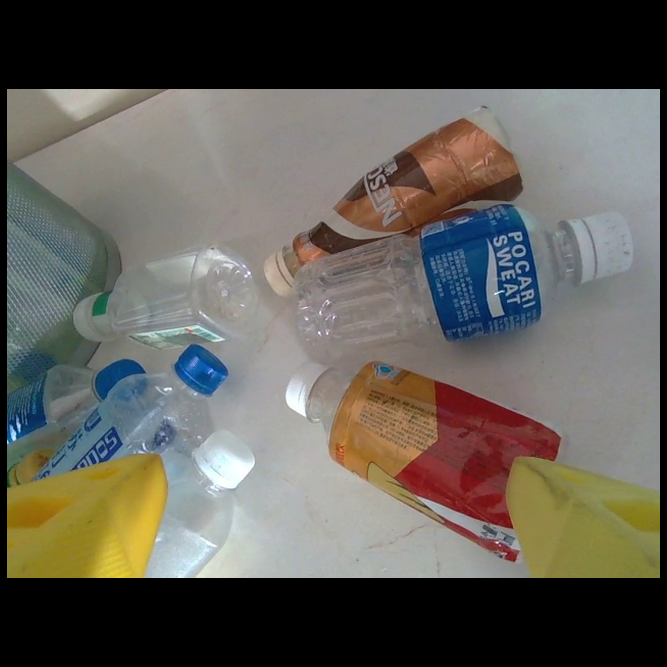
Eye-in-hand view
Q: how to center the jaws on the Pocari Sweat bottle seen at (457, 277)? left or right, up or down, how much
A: 0.055 metres right / 0.013 metres up
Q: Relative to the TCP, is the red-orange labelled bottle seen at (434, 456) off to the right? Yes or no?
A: yes
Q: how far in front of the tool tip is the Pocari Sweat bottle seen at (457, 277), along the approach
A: 0.107 metres
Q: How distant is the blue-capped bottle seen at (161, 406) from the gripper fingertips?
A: 0.189 metres
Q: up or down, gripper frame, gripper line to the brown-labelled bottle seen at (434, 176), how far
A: 0.052 metres up
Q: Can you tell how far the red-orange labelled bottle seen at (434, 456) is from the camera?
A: 0.161 metres
